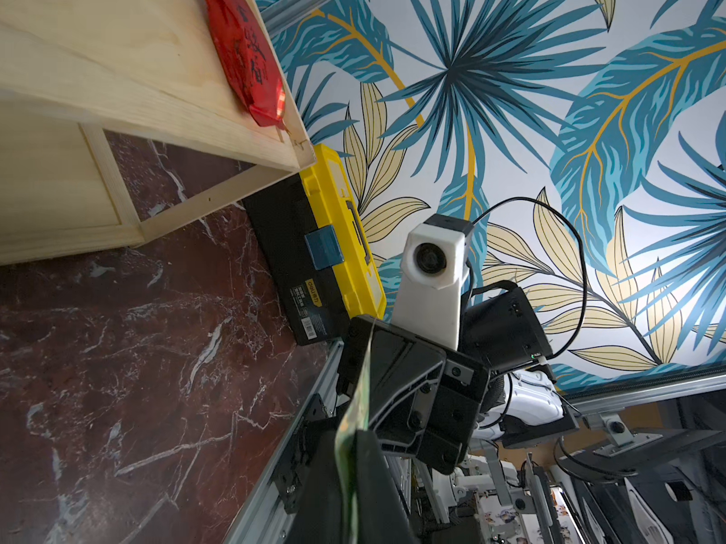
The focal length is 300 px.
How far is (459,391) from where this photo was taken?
20.8 cm

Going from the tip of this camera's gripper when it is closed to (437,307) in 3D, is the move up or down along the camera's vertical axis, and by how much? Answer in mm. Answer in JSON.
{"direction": "up", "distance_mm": 28}

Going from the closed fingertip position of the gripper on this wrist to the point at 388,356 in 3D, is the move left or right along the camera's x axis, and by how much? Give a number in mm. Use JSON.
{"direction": "right", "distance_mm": 20}

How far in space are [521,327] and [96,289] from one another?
0.387 m

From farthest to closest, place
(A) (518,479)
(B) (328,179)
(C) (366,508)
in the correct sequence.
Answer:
(A) (518,479), (B) (328,179), (C) (366,508)

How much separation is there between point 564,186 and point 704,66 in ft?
0.926

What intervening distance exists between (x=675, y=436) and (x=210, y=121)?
3.195 feet

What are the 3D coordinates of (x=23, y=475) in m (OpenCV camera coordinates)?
(-0.238, 0.134, 0.201)

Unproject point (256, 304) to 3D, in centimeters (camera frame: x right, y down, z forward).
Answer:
(-18.9, 5.5, 52.8)

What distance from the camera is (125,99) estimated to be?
11.1 centimetres

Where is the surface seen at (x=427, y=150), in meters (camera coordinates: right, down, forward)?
(0.146, -0.261, 0.706)

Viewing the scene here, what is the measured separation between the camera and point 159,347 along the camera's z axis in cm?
32.6

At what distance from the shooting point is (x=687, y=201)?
642 millimetres

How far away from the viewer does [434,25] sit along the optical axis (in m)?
0.658

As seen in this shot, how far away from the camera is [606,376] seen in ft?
2.422

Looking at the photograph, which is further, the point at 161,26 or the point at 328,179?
the point at 328,179

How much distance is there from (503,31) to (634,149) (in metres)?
0.346

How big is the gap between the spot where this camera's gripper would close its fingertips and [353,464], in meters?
0.014

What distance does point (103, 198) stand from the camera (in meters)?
0.289

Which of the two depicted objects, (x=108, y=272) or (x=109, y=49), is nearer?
(x=109, y=49)

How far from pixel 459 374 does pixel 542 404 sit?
0.286 m

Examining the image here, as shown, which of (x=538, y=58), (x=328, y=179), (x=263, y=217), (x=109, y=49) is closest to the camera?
(x=109, y=49)

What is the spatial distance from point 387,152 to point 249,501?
669mm

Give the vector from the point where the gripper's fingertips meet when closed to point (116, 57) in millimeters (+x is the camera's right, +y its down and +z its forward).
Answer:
(-93, -130, 20)

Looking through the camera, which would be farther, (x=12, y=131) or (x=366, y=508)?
(x=12, y=131)

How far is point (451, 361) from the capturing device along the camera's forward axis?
0.691 feet

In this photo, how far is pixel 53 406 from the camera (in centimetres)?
22.6
